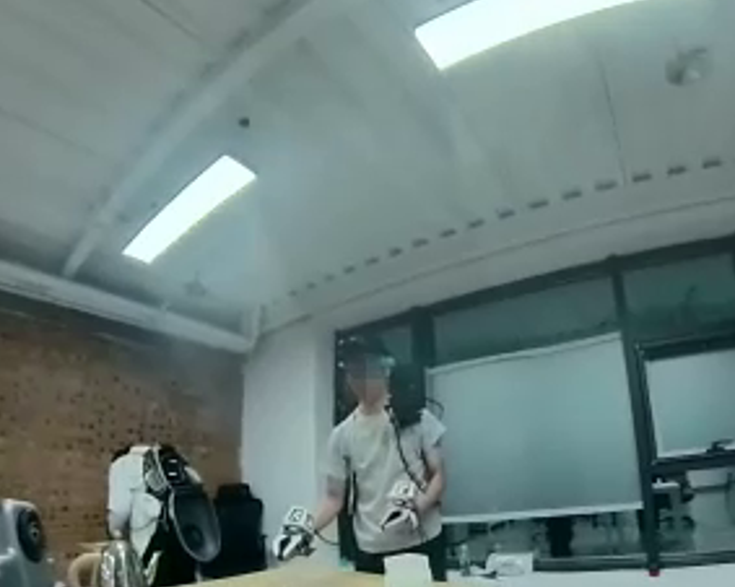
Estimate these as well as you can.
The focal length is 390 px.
| range to the spot at pixel (268, 302) (m) | 4.18 |
| range to the spot at pixel (263, 159) (m) | 2.47 |
| the spot at pixel (302, 99) distance from viewpoint (m) | 2.08 |
